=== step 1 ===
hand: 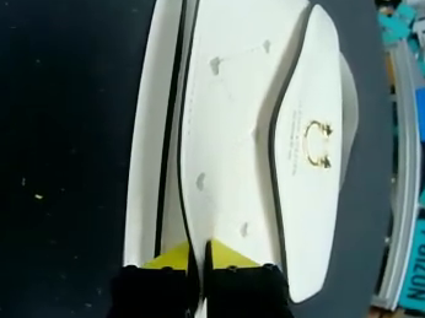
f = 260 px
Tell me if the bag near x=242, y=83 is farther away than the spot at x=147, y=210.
No

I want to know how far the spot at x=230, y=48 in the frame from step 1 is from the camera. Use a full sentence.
The spot at x=230, y=48 in the frame from step 1 lies at roughly 10.8 cm from the camera.

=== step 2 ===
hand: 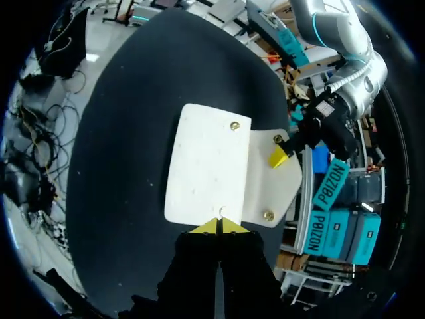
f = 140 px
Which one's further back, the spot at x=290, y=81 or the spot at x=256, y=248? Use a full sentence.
Of the two, the spot at x=290, y=81 and the spot at x=256, y=248, the farther is the spot at x=290, y=81.

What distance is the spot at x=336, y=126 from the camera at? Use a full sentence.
The spot at x=336, y=126 lies at roughly 15.8 cm from the camera.

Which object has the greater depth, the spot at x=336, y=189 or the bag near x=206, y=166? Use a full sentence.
Between the spot at x=336, y=189 and the bag near x=206, y=166, the one lying at greater depth is the spot at x=336, y=189.

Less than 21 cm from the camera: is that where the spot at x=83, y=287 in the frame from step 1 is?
Yes

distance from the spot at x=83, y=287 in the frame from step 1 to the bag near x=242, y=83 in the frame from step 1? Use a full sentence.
The estimated distance from the bag near x=242, y=83 in the frame from step 1 to the spot at x=83, y=287 in the frame from step 1 is 13.1 cm.

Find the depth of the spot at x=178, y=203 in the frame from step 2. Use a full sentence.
The scene depth at the spot at x=178, y=203 in the frame from step 2 is 20.8 cm.

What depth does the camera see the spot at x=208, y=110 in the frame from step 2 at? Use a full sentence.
The spot at x=208, y=110 in the frame from step 2 appears at a camera distance of 23.6 cm.

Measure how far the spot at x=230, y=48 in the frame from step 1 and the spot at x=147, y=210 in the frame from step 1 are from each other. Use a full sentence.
The vector from the spot at x=230, y=48 in the frame from step 1 to the spot at x=147, y=210 in the frame from step 1 has a length of 9.3 cm.

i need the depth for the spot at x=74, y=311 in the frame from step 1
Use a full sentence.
In camera coordinates, the spot at x=74, y=311 in the frame from step 1 has a depth of 11.0 cm.

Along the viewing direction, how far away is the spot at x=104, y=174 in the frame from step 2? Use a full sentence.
The distance from the camera to the spot at x=104, y=174 in the frame from step 2 is 17.8 cm.

